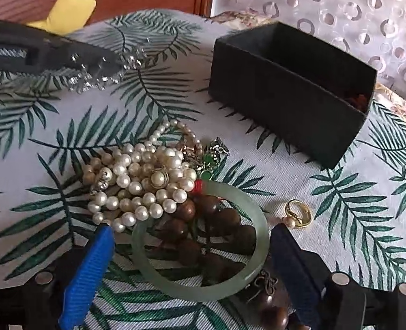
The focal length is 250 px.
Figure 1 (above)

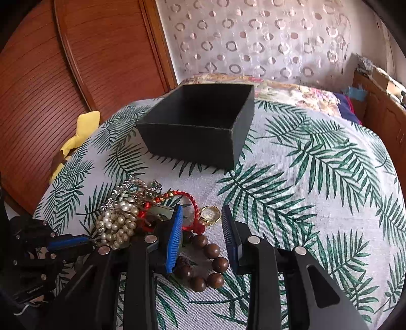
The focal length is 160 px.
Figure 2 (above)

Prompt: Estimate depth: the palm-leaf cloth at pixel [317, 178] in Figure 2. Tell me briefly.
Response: Maybe 14.4 centimeters.

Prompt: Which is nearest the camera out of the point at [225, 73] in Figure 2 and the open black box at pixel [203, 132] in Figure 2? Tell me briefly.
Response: The closer one is the open black box at pixel [203, 132] in Figure 2.

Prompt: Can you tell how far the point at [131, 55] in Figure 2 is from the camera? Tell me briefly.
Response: 79.9 centimeters, roughly.

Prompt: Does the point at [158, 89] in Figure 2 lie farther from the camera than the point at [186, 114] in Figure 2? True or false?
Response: true

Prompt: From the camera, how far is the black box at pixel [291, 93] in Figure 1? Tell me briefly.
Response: It's about 16.5 centimeters away.

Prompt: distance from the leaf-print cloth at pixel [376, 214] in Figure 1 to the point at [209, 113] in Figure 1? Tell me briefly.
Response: They're about 16.1 centimeters apart.

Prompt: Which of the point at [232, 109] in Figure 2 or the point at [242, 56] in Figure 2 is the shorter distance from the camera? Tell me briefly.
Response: It's the point at [232, 109] in Figure 2.

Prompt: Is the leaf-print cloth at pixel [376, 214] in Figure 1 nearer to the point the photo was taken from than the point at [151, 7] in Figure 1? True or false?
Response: true

